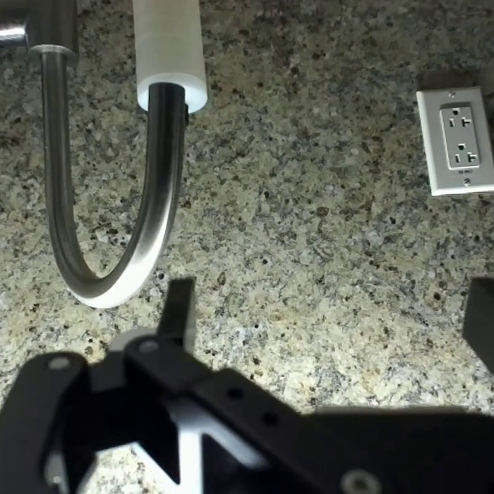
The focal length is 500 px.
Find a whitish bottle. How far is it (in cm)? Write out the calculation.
Location: (169, 41)
Endpoints: (136, 57), (203, 54)
Size in the image = sqrt((203 - 136)^2 + (57 - 54)^2) = 67 px
Real size ≈ 5.9 cm
Distance from the camera = focal length * real size / size in the image = 500 * 5.9 / 67 = 44.0 cm
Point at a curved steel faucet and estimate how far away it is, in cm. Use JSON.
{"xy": [57, 171], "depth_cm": 46.3}
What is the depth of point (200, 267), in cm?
50.8
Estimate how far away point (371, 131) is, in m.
0.532
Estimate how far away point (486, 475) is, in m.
0.081
